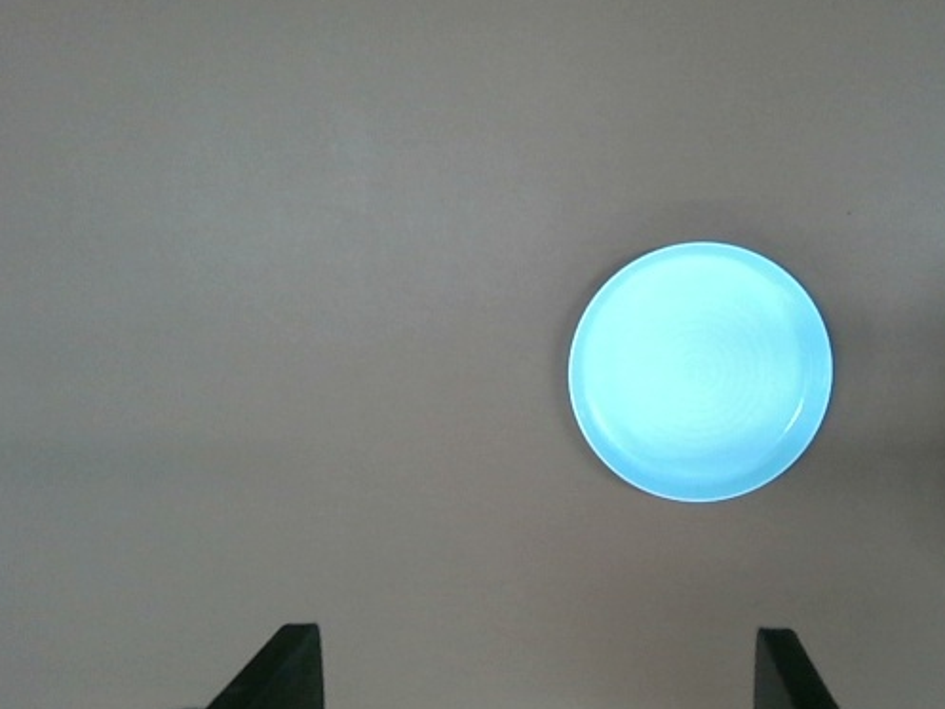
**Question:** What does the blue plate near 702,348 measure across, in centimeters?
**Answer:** Best guess: 18.5 centimeters.

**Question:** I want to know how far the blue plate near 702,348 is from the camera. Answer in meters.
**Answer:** 0.527 meters or so.

